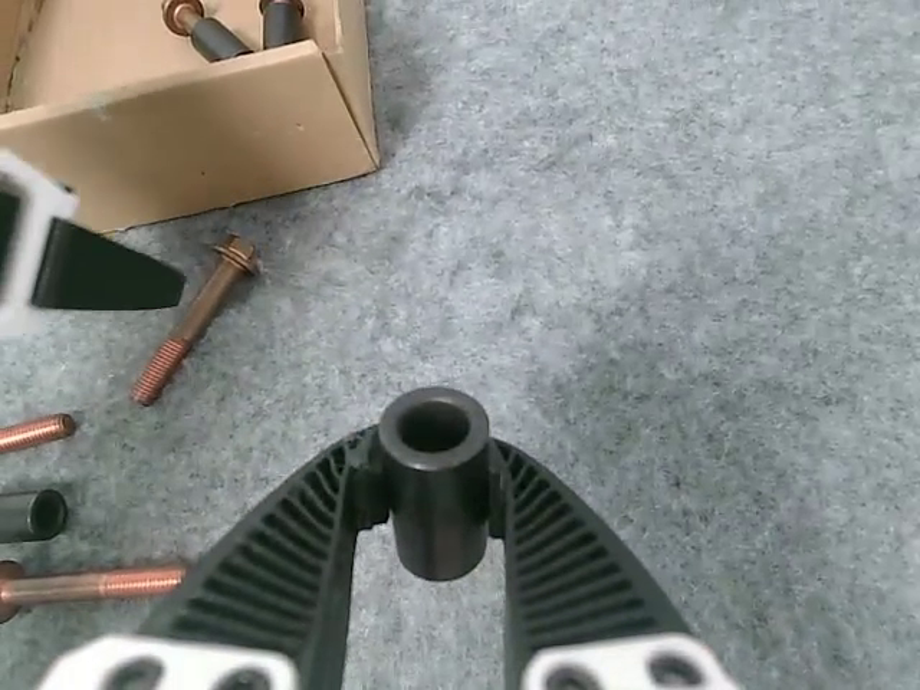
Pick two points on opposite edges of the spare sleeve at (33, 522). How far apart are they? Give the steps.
Physical span ≈ 1.7 cm
Edges: (31, 492), (35, 540)
Span in pixels = √((35 − 31)² + (540 − 492)²) = 48 px
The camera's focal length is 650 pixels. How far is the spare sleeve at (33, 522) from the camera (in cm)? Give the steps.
Depth = focal length × physical span ÷ span in pixels = 650 × 1.7 ÷ 48 = 23.0 cm
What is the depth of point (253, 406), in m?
0.247
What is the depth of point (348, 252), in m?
0.267
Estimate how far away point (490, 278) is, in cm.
25.3
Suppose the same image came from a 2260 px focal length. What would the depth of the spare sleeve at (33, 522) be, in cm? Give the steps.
Depth = focal length × physical span ÷ span in pixels = 2260 × 1.7 ÷ 48 = 80.0 cm
